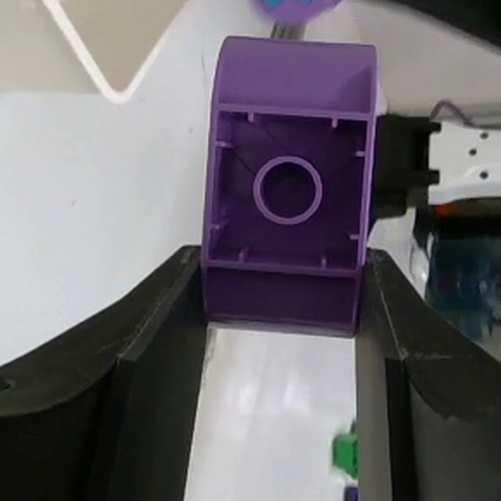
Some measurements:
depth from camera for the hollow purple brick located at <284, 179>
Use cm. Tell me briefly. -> The range from the camera to the hollow purple brick located at <284, 179> is 13 cm.
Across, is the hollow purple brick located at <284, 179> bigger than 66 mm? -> no
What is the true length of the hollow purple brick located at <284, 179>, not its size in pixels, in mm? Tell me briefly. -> At its longest, the hollow purple brick located at <284, 179> measures roughly 57 mm.
